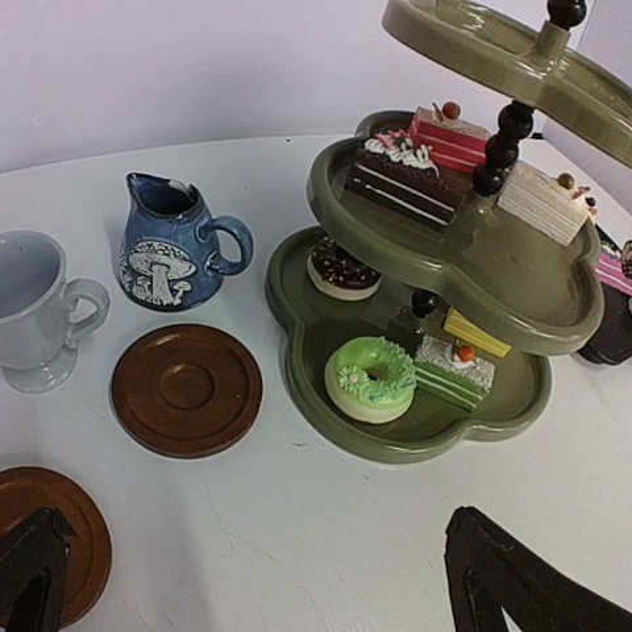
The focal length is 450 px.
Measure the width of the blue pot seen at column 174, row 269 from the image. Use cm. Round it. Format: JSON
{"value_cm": 11}

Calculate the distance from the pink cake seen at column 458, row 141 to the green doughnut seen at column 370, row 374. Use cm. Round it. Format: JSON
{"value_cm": 19}

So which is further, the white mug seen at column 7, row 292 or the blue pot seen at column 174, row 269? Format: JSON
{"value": "blue pot"}

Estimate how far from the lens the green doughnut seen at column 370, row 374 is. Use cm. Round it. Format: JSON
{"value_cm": 32}

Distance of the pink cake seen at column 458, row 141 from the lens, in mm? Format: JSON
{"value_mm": 302}

